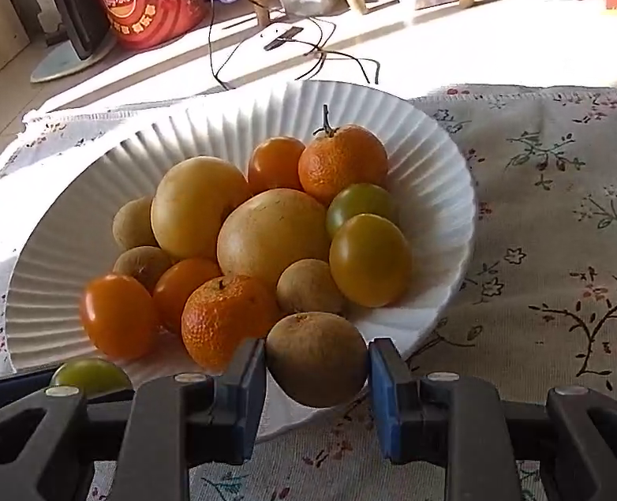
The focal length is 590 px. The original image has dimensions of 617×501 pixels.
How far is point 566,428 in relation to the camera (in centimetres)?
8.0

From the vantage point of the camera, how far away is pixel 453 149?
0.761ft

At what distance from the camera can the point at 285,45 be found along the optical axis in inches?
44.10

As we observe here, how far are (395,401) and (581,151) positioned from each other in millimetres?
206

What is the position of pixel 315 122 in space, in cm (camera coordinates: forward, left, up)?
(28.8, -0.3, 6.3)

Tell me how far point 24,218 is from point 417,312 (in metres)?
0.275

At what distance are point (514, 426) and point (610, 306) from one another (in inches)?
5.35

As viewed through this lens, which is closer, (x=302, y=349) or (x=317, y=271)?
(x=302, y=349)

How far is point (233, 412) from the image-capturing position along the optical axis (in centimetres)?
10.4

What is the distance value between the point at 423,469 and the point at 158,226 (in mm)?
147

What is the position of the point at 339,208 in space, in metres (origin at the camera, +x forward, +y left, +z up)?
(0.220, -0.012, 0.016)

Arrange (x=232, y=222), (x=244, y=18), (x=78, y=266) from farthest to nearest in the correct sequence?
(x=244, y=18) → (x=78, y=266) → (x=232, y=222)

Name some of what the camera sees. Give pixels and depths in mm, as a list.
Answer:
- brown fruit (317, 357): 136 mm

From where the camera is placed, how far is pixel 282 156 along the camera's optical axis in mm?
257

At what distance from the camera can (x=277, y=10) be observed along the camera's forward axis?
1.217 m

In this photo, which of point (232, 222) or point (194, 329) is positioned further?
point (232, 222)

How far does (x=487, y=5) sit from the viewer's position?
1044 mm

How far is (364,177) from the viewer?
23.1 cm
